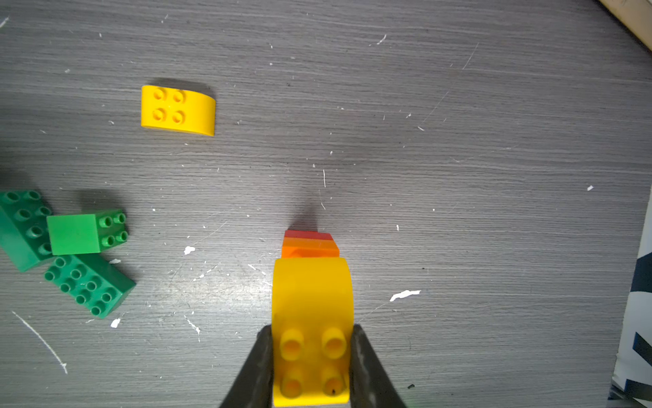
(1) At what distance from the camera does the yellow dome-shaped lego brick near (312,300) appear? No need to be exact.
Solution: Estimated at 0.09 m.
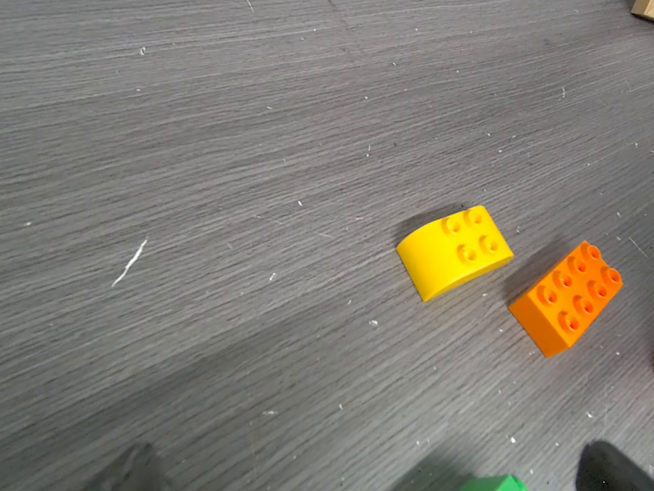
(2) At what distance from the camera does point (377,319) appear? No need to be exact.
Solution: Estimated at 0.22 m.
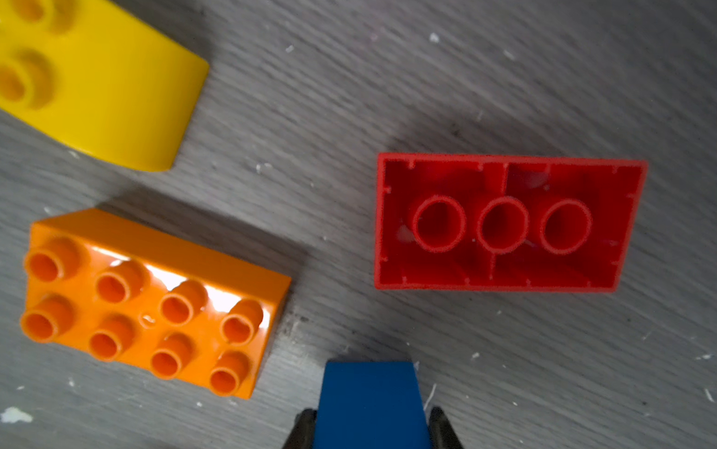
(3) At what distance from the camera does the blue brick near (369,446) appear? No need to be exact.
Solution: Estimated at 0.08 m.
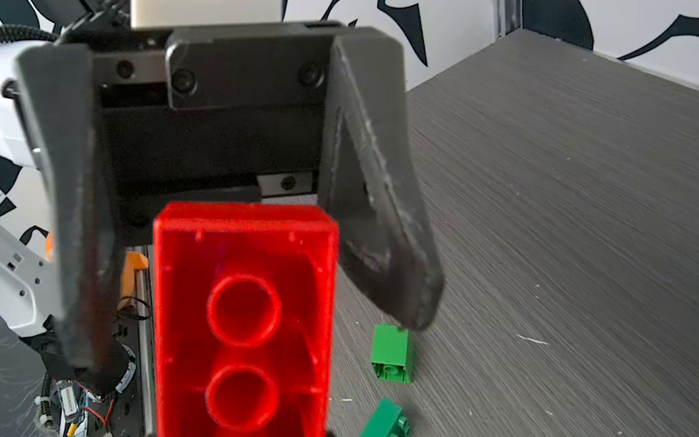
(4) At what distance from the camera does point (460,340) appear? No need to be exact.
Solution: Estimated at 0.46 m.
